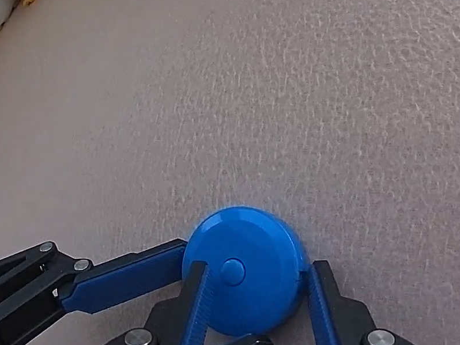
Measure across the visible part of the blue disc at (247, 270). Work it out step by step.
True size ≈ 4.7 cm
Endpoints: (217, 212), (276, 325)
Size in the image = √((276 − 217)² + (325 − 212)²) = 127 px
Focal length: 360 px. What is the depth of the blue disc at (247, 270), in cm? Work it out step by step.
Distance = focal length × true size / size in the image = 360 × 4.7 / 127 = 13.3 cm
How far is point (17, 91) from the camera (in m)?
0.30
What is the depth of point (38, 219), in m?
0.22
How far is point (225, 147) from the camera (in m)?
0.16
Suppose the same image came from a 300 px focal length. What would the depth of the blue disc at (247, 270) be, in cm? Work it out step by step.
Distance = focal length × true size / size in the image = 300 × 4.7 / 127 = 11.1 cm
